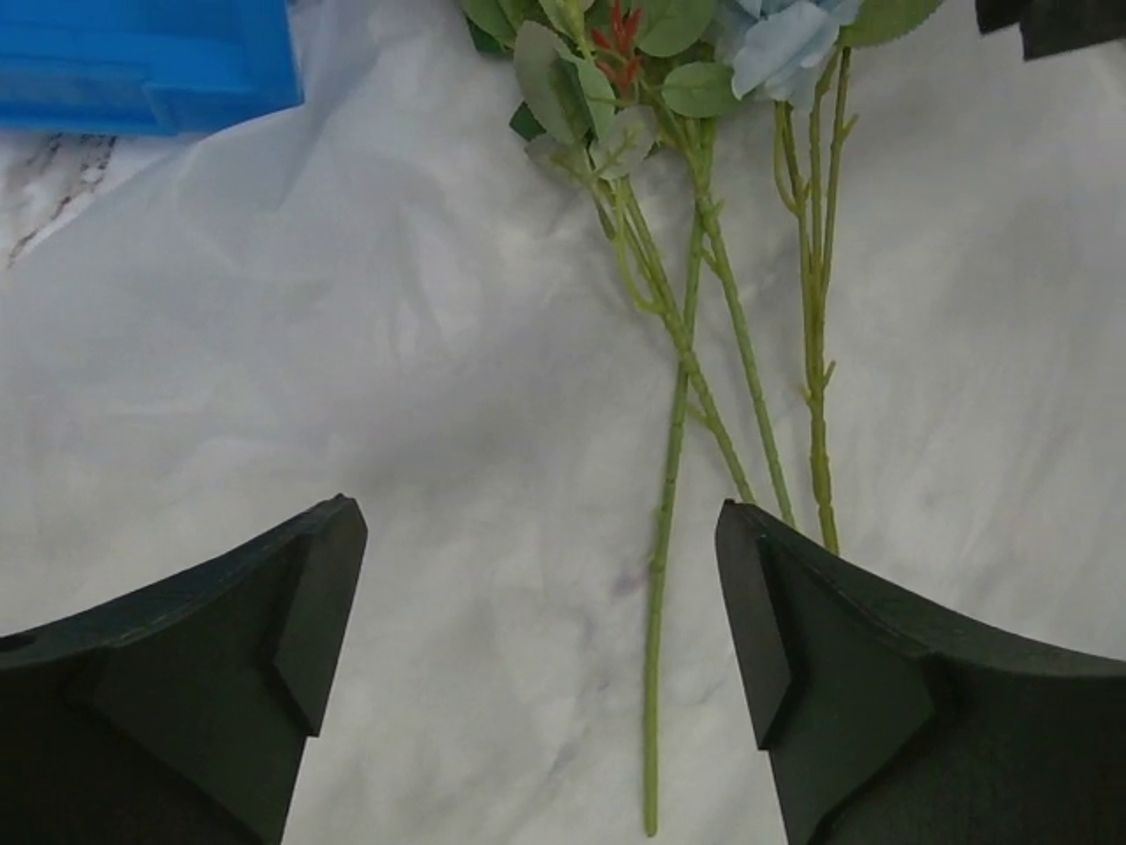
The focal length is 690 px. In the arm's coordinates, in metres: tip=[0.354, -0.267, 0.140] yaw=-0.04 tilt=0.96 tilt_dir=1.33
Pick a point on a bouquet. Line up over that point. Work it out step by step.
Bouquet: pixel (627, 80)
Going straight down, the gripper lands at: (468, 498)
Gap right in the image ≈ 0.048 m
Gap up in the image ≈ 0.146 m
Image right, in the arm's axes = (cos(yaw), sin(yaw)) = (cos(-0.04), sin(-0.04)) = (0.999, -0.040)
Image up, in the arm's axes = (-sin(yaw), cos(yaw)) = (0.040, 0.999)
Move = gap right · image right + gap up · image up = 0.048 · (0.999, -0.040) + 0.146 · (0.040, 0.999) = (0.054, 0.144) m
Target = tip + move = (0.354, -0.267) + (0.054, 0.144) = (0.408, -0.123) m
Length of the move = √(0.054² + 0.144²) = 0.154 m
Lined up already (within 0.02 m)? 0.154 ≥ 0.02, so no
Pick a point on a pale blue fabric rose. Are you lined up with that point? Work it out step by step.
Pale blue fabric rose: pixel (776, 43)
Going straight down, the gripper lands at: (468, 498)
Gap right in the image ≈ 0.090 m
Gap up in the image ≈ 0.150 m
Image right, in the arm's axes = (cos(yaw), sin(yaw)) = (cos(-0.04), sin(-0.04)) = (0.999, -0.040)
Image up, in the arm's axes = (-sin(yaw), cos(yaw)) = (0.040, 0.999)
Move = gap right · image right + gap up · image up = 0.090 · (0.999, -0.040) + 0.150 · (0.040, 0.999) = (0.096, 0.146) m
Target = tip + move = (0.354, -0.267) + (0.096, 0.146) = (0.450, -0.121) m
Length of the move = √(0.096² + 0.146²) = 0.175 m
Lined up (within 0.02 m)? 0.175 ≥ 0.02, so no
